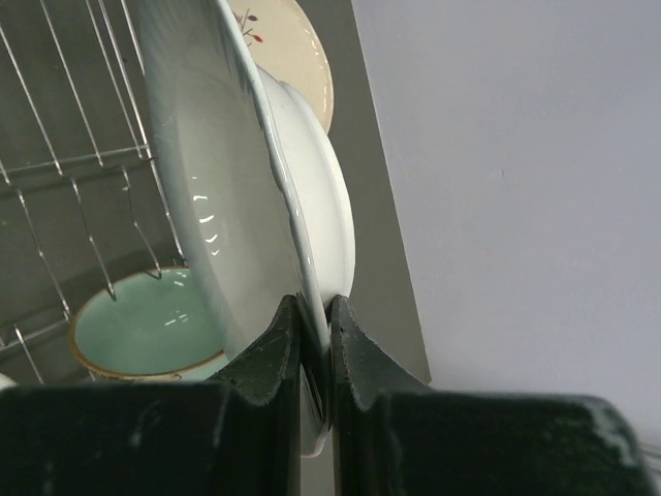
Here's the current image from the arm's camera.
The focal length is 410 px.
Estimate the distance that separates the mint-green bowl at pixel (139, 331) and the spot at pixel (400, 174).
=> Around 473 mm.
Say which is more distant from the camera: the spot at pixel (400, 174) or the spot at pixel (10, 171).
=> The spot at pixel (400, 174).
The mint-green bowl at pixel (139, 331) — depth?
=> Around 275 mm.
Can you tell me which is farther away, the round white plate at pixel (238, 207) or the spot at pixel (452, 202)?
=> The spot at pixel (452, 202).
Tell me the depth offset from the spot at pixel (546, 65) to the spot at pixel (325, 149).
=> Around -320 mm.
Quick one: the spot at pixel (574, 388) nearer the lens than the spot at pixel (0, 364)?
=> No.
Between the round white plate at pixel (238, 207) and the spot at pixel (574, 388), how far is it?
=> Around 632 mm.
